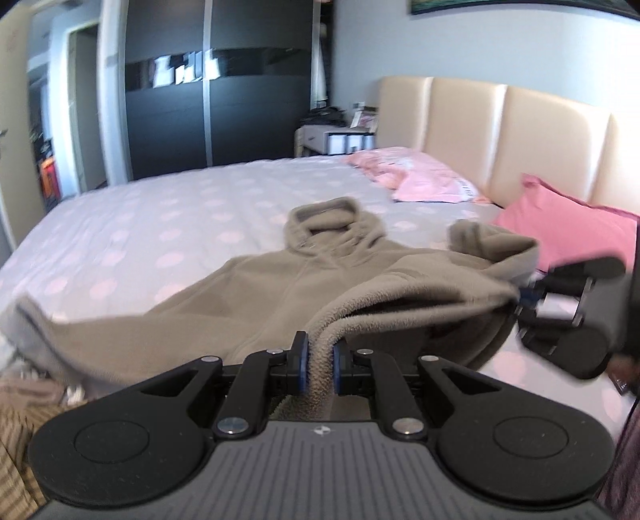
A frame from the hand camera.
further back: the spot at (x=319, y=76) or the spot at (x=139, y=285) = The spot at (x=319, y=76).
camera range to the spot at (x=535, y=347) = 20.4 cm.
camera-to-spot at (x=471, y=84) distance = 102.0 cm.
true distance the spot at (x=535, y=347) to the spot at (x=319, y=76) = 258.7 cm.
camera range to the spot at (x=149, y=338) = 36.8 cm.
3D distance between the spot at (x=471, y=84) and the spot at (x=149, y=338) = 143.4 cm.
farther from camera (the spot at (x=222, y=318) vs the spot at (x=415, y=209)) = The spot at (x=415, y=209).
